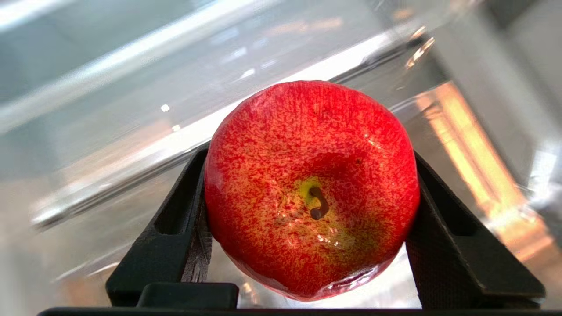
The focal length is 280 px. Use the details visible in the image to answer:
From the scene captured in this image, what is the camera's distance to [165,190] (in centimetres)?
32.3

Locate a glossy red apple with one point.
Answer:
(309, 189)

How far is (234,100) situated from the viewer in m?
0.281
